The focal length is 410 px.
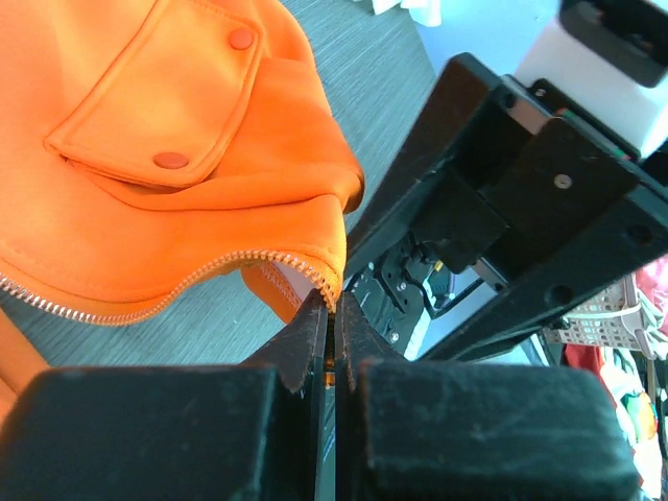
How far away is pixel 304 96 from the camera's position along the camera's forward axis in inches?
9.39

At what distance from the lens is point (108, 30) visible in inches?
8.33

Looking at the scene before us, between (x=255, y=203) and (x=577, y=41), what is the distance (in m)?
0.135

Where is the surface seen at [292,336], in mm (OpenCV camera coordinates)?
(-10, 20, 97)

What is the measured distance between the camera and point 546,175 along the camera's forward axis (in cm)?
16.1

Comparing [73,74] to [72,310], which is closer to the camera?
[72,310]

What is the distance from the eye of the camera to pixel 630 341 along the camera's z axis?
31.44 inches

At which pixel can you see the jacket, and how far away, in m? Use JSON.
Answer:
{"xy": [188, 198], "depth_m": 0.183}

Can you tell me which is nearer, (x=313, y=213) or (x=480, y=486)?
(x=480, y=486)

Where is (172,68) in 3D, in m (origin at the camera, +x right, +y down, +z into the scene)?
(-0.092, -0.104, 0.231)

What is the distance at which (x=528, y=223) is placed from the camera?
0.176 metres

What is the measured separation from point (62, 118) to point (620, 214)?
0.229 metres

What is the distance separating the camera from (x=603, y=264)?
0.468ft

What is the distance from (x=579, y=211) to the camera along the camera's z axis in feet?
0.515

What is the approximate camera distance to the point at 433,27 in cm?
60.1

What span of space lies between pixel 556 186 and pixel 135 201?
0.588ft

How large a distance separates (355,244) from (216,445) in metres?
0.153

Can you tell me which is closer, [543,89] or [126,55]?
[543,89]
